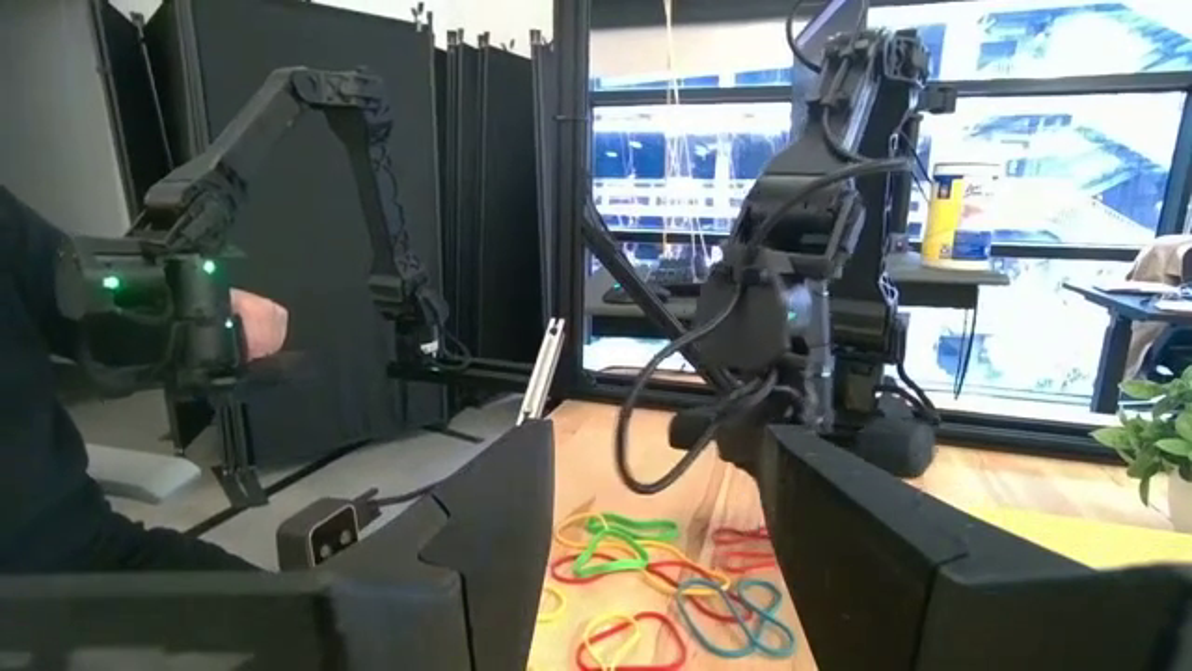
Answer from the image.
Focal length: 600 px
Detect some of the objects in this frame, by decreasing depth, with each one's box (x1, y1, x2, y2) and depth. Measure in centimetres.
1. black folding screen: [440, 34, 546, 363]; 261.7 cm
2. black desk: [1063, 283, 1192, 414]; 203.1 cm
3. black folding screen: [147, 0, 447, 462]; 197.9 cm
4. black desk: [585, 255, 1009, 337]; 102.5 cm
5. yellow wipes canister: [922, 162, 1002, 270]; 102.4 cm
6. green rubber band: [587, 513, 680, 542]; 48.7 cm
7. red rubber band: [711, 527, 771, 546]; 48.3 cm
8. red rubber band: [713, 550, 779, 574]; 44.6 cm
9. blue rubber band: [676, 578, 795, 660]; 38.8 cm

